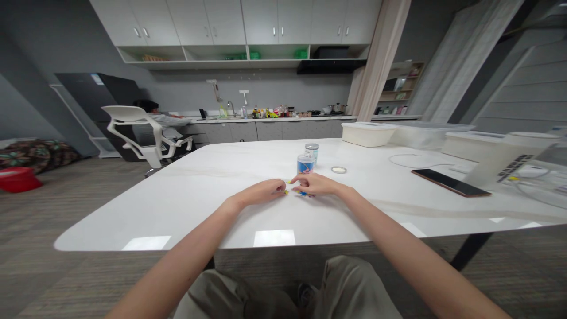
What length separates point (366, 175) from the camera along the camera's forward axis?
1.634ft

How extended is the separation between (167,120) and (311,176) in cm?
233.1

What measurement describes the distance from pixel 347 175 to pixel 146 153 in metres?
2.148

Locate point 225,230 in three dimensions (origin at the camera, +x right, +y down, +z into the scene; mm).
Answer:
(-105, 174, 258)

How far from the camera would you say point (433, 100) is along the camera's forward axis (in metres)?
2.313

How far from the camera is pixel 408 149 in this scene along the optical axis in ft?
2.487

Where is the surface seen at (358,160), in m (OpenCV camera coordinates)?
(0.353, 0.000, 0.633)

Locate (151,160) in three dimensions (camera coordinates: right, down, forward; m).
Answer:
(-1.582, 0.003, 1.680)

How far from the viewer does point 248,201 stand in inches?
12.52

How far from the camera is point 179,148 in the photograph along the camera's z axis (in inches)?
72.00

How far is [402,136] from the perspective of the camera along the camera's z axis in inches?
30.95

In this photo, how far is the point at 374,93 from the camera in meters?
1.883

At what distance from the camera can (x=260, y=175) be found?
1.666 ft

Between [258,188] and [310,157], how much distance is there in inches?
8.14

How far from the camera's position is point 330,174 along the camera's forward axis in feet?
1.694

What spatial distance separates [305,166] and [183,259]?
0.355 meters
